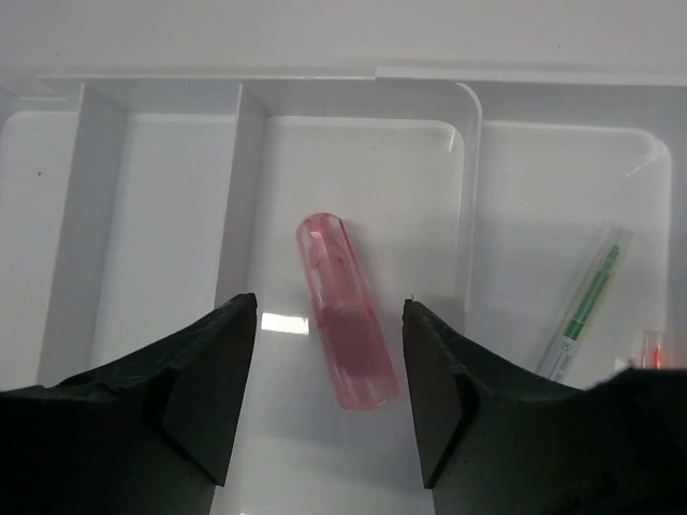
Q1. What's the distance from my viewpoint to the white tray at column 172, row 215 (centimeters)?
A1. I'd estimate 21.7 cm.

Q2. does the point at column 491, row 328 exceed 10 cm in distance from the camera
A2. yes

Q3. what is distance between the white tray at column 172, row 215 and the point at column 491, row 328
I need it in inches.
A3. I get 6.5 in.

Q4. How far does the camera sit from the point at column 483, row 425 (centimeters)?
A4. Estimated at 6.1 cm.

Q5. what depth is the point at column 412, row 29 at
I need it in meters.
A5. That's 0.213 m.

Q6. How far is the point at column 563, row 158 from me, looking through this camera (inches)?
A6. Estimated at 7.5 in.

